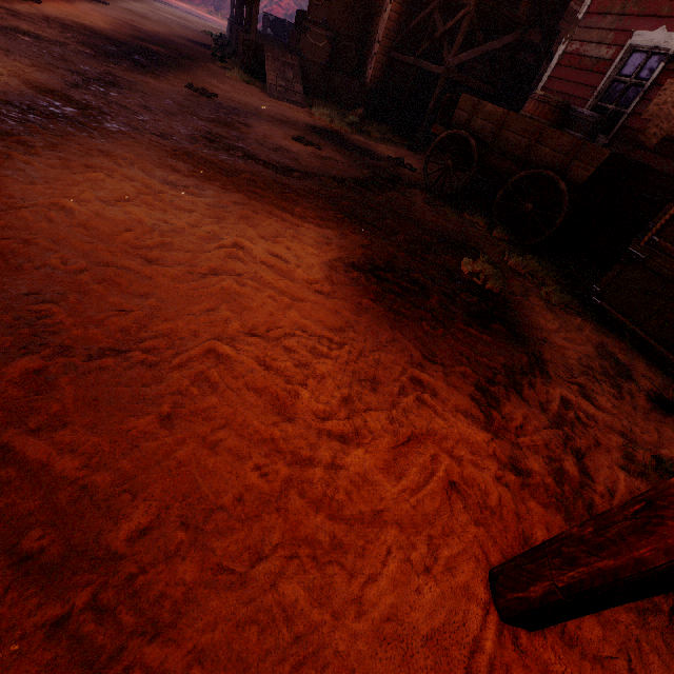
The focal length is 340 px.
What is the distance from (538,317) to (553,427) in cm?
178

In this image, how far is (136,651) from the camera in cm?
106

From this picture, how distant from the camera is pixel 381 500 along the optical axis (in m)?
1.68

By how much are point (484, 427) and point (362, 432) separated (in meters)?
0.93

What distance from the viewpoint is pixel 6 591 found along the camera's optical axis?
1085mm

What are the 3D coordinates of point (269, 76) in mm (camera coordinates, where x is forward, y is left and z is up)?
(9789, 1973, 7571)

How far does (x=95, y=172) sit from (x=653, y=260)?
6.20 metres

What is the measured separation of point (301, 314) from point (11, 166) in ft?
9.46

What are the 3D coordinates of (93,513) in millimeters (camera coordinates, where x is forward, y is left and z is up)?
(1304, 943, -682)

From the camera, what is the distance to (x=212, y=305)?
7.80ft

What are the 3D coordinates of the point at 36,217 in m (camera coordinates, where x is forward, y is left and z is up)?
(2.51, 2.24, 0.89)

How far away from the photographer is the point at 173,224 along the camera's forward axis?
3006mm

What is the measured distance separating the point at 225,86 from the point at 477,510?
1069cm

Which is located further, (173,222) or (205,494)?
(173,222)

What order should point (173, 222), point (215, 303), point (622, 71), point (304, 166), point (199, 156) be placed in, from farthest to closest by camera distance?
point (622, 71) → point (304, 166) → point (199, 156) → point (173, 222) → point (215, 303)

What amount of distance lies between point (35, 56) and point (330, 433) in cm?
807

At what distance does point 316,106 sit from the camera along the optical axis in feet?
30.9

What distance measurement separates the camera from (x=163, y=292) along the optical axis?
2316 mm

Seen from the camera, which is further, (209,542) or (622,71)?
(622,71)

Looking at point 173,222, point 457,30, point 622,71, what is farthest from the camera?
point 457,30

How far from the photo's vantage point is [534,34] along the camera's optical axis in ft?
39.3

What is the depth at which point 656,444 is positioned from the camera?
8.97 feet

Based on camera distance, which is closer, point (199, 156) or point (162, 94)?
point (199, 156)
